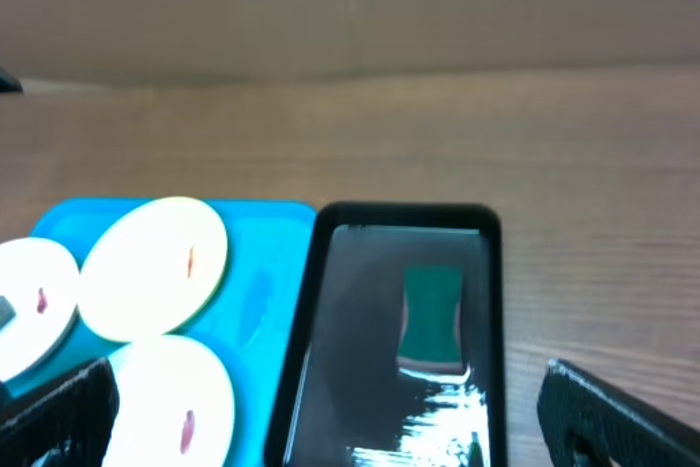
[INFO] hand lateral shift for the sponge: right 9 centimeters
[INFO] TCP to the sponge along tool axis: 22 centimeters
